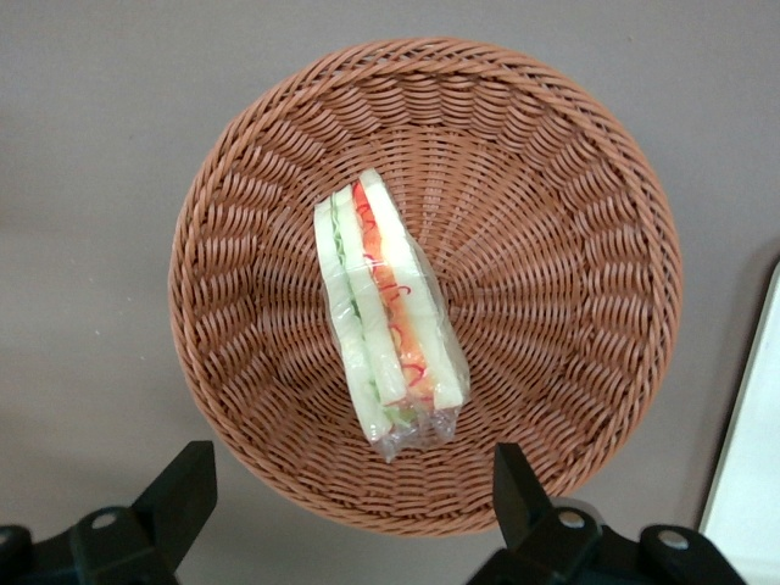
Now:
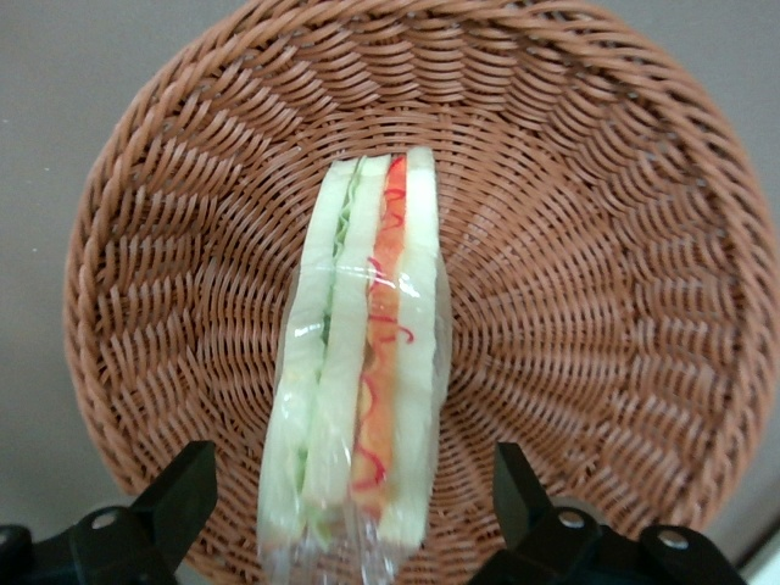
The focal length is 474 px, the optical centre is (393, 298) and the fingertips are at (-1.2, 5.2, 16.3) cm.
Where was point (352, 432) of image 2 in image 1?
[395, 356]
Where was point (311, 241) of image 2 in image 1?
[323, 262]
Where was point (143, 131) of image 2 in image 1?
[190, 241]
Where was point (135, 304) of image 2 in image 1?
[228, 359]
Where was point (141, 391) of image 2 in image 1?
[257, 417]
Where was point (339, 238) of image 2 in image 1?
[340, 251]
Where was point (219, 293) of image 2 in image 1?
[278, 329]
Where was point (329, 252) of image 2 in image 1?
[337, 263]
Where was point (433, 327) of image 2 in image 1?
[420, 278]
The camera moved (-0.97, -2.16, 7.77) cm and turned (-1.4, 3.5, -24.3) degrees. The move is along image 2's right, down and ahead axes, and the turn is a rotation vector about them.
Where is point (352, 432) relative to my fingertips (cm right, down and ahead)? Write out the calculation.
Same point in image 1: (395, 356)
Lens distortion: small
Corrected for the turn = (395, 356) rotated by (1.4, -3.5, 24.3) degrees = (345, 334)
Parallax in y = 334 - 432 = -98 px
Pixels from centre = 334 - 298 = 36 px
Depth = (focal length * move down - pixels from centre * move ahead) / parallax = (474 * (-2.16) - 36 * 7.77) / (-98) = (-1023.84 - 279.72) / (-98) = -1303.56 / (-98) = 13.3 cm
Right of the camera = (x - centre x) * depth / focal length = (352 - 393) * 13.3 / 474 = -1.2 cm
Down from the camera = (y - centre y) * depth / focal length = (432 - 298) * 13.3 / 474 = 3.8 cm
From the fingertips = (right, down, depth) - fingertips = (-1.2, 3.8, 13.3) - (-1.2, 5.2, 16.3) = (0.0, -1.4, -3.0) cm
Between the fingers? no
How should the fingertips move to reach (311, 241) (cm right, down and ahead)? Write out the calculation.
Same point in image 1: (323, 262)
Lens distortion: small
Corrected for the turn = (323, 262) rotated by (1.4, -3.5, 24.3) degrees = (318, 218)
Parallax in y = 218 - 241 = -23 px
Pixels from centre = 218 - 298 = -80 px
Depth = (focal length * move down - pixels from centre * move ahead) / parallax = (474 * (-2.16) - (-80) * 7.77) / (-23) = (-1023.84 - (-621.6)) / (-23) = -402.24 / (-23) = 17.5 cm
Right of the camera = (x - centre x) * depth / focal length = (311 - 393) * 17.5 / 474 = -3.0 cm
Down from the camera = (y - centre y) * depth / focal length = (241 - 298) * 17.5 / 474 = -2.1 cm
From the fingertips = (right, down, depth) - fingertips = (-3.0, -2.1, 17.5) - (-1.2, 5.2, 16.3) = (-1.8, -7.3, 1.2) cm
Between the fingers? no
